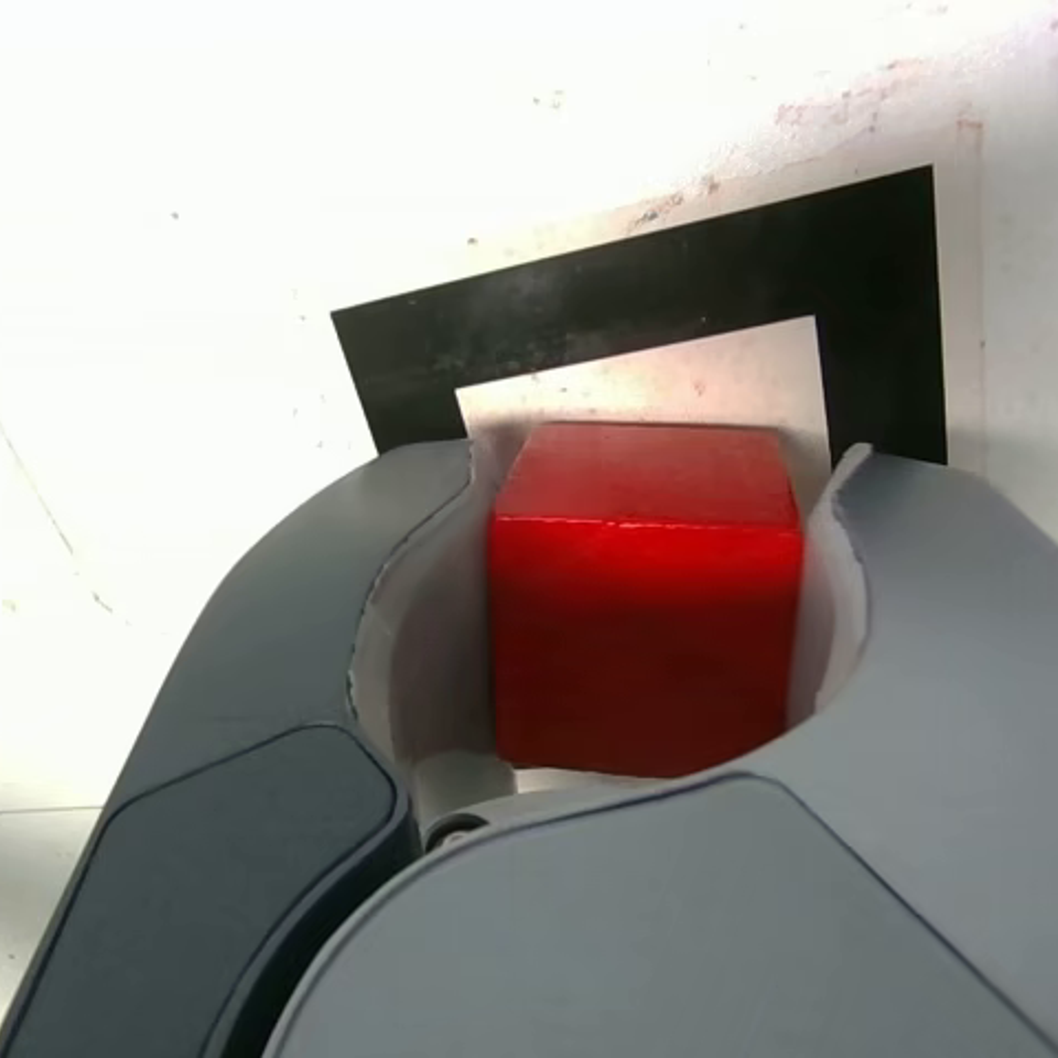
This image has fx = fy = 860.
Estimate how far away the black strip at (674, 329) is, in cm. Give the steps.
True size ≈ 9.8 cm
Endpoints: (344, 348), (940, 314)
Size in the image = √((940 - 344)² + (348 - 314)²) = 597 px
Distance from the camera = focal length · true size / size in the image = 860 · 9.8 / 597 = 14.1 cm
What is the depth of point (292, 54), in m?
0.133
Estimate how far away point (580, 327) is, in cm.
14.4
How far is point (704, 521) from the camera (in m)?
0.109
